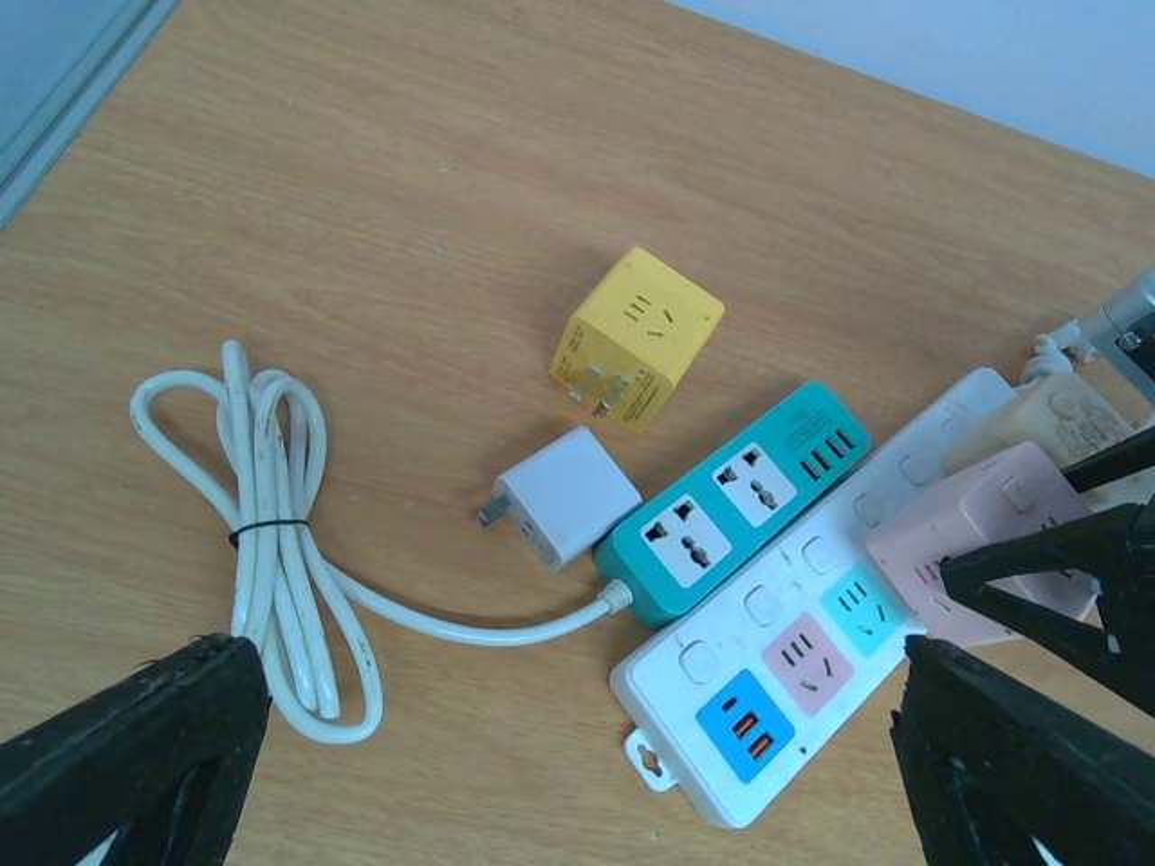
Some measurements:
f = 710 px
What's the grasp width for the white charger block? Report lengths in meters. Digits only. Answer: 0.054
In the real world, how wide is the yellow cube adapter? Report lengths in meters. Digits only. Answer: 0.058
